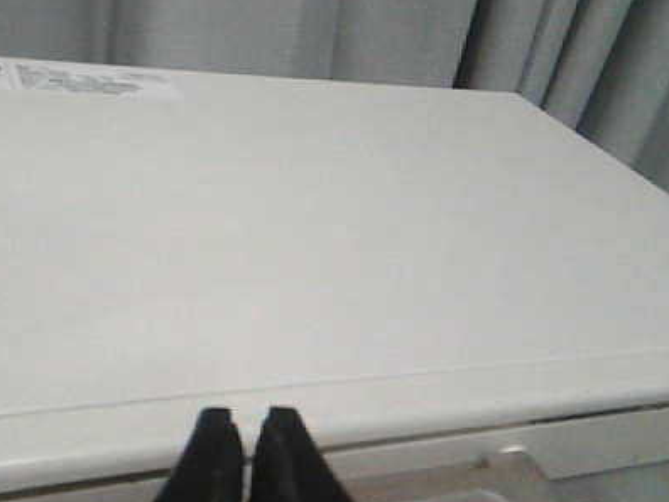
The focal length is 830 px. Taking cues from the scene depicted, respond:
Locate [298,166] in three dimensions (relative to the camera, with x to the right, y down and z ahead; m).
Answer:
(-0.012, -0.029, 0.282)

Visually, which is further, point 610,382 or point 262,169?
point 262,169

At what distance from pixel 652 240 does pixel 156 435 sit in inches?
8.09

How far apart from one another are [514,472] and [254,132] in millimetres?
152

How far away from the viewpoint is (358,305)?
0.215 m

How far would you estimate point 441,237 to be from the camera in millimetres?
261

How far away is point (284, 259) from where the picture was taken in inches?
8.89

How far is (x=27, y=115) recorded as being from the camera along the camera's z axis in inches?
10.32

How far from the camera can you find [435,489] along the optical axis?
187 mm

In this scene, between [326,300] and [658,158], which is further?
[658,158]

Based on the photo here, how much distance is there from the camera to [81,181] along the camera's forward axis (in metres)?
0.235

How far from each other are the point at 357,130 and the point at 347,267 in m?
0.107

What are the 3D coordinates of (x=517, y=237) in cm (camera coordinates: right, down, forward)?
(5.8, -0.4, 27.5)

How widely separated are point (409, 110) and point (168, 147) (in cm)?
13.1

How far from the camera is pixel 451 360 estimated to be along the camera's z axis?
20.4cm

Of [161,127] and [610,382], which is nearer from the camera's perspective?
[610,382]

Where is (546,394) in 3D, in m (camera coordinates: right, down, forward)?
(0.049, 0.034, 0.203)

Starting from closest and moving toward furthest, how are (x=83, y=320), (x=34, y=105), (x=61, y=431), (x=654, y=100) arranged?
(x=61, y=431) → (x=83, y=320) → (x=34, y=105) → (x=654, y=100)

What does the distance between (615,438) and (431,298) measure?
0.190ft

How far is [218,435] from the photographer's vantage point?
3.97 inches

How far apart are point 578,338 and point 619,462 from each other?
3.5 centimetres

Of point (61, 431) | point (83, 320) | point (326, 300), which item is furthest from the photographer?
point (326, 300)

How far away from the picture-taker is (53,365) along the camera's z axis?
16.5 cm
